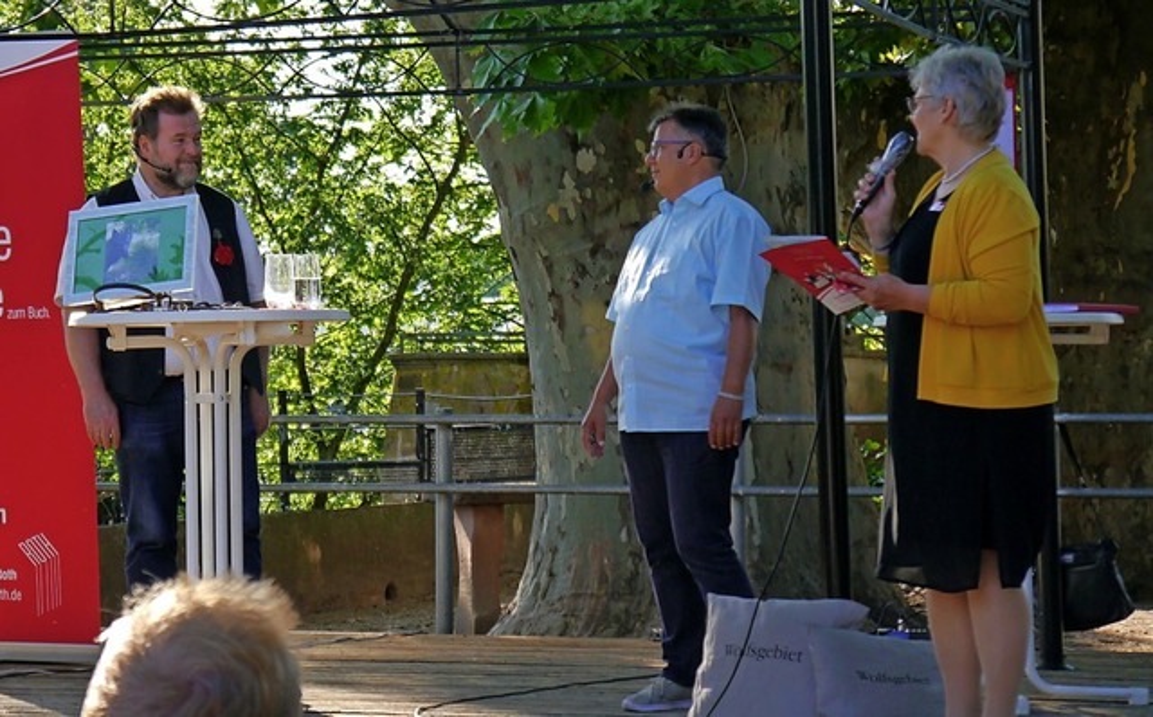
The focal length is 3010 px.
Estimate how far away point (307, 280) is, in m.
7.720
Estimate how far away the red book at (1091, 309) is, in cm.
801.5
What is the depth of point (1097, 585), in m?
8.400
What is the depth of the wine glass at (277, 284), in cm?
775.6
